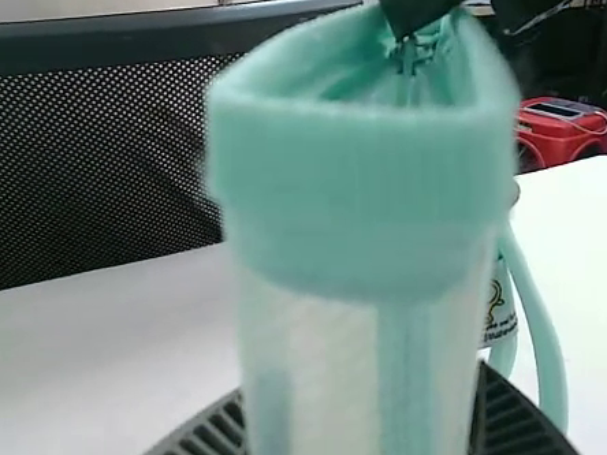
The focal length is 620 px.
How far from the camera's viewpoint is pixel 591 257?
0.437m

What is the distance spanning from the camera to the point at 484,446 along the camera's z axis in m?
0.098

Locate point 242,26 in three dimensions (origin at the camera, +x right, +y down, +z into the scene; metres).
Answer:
(-0.037, -0.121, 0.384)

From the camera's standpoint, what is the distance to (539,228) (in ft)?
1.581

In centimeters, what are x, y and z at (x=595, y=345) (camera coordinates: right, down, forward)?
(16.8, 6.8, 34.8)

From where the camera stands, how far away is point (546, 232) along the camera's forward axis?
47.6 centimetres

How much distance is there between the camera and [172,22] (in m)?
0.371

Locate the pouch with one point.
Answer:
[349, 191]

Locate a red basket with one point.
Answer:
[562, 131]

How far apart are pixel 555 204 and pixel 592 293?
5.60 inches

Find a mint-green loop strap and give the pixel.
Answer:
(543, 355)

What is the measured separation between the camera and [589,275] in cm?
41.7

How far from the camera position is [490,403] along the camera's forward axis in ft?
0.351

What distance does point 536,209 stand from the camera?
0.515 m
